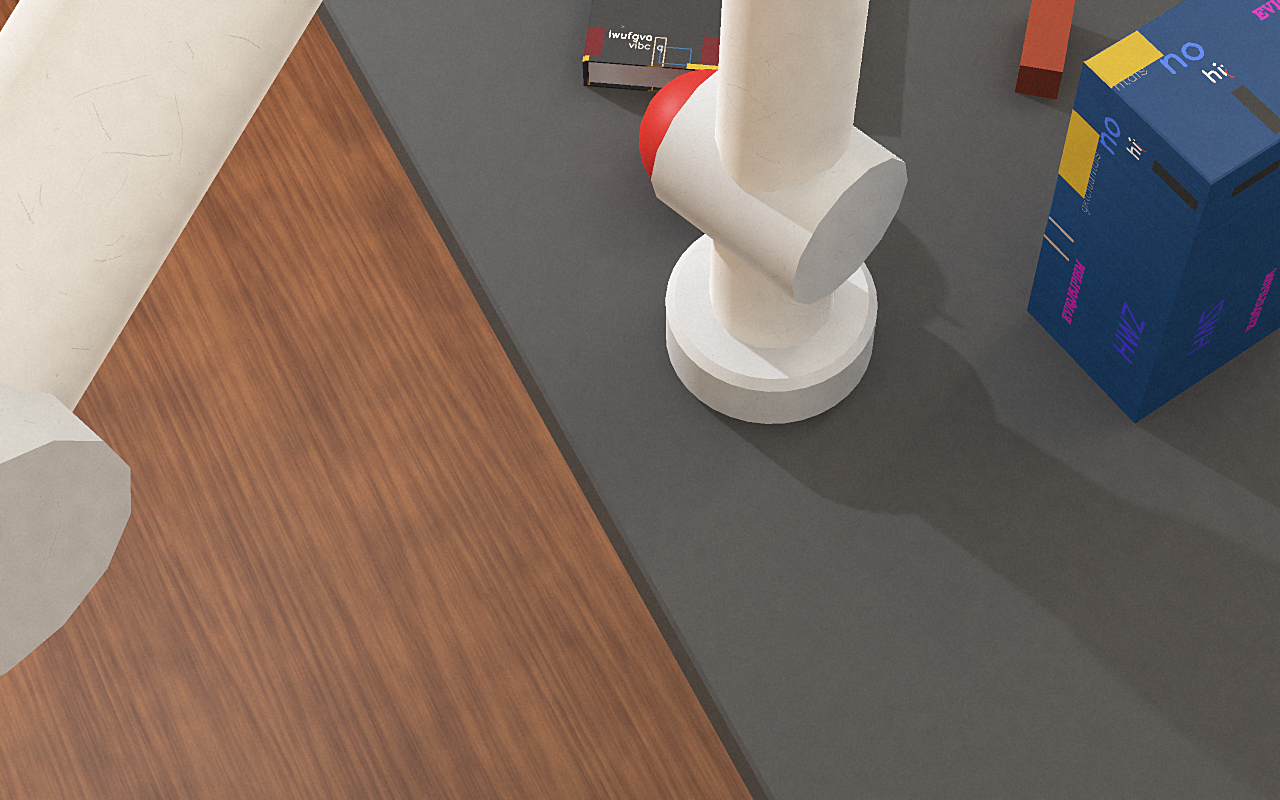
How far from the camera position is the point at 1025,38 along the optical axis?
1151mm

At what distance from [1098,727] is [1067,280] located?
0.195m

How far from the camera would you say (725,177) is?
0.958 m

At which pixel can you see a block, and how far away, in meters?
(1045, 48), 1.147 meters

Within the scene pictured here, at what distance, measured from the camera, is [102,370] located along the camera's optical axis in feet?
6.576

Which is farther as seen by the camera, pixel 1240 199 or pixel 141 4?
pixel 1240 199

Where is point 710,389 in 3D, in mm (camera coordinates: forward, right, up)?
(1053, 31, 5)

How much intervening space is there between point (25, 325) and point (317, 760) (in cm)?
135.8

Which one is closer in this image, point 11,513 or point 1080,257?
point 11,513

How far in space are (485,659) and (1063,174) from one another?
3.139 ft

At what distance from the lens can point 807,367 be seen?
3.408 feet

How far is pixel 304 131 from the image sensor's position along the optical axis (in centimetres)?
213.2

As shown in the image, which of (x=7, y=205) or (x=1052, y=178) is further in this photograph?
(x=1052, y=178)

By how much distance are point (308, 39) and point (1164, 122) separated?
1.375 meters

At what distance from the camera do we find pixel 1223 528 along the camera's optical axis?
1035 millimetres

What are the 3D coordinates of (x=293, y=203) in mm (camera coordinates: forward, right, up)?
(2091, -301, 170)

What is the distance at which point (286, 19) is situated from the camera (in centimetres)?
51.9

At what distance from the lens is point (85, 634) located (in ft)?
6.161
